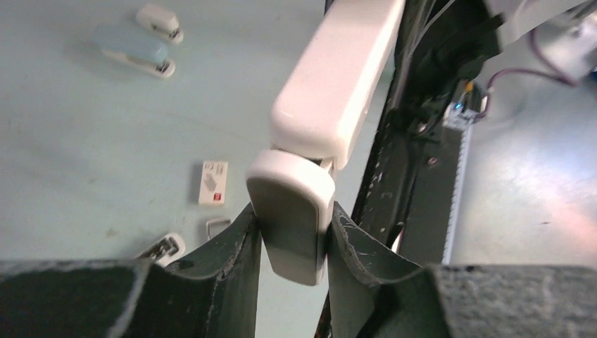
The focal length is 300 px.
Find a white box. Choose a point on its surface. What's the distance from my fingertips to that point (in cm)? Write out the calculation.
Where the fingertips would meet: at (295, 205), depth ~ 14.9 cm
White box: at (212, 190), depth ~ 37.1 cm
Ahead = object depth - fingertip depth = 37.1 - 14.9 = 22.2 cm
Right of the fingertips ~ -10.6 cm
Down from the fingertips ~ 0.8 cm
Straight-line distance = sqrt(ahead**2 + right**2 + down**2) = sqrt(22.2**2 + (-10.6)**2 + 0.8**2) = 24.6 cm
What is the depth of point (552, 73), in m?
0.54
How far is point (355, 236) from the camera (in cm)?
9.6
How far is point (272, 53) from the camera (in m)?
0.47
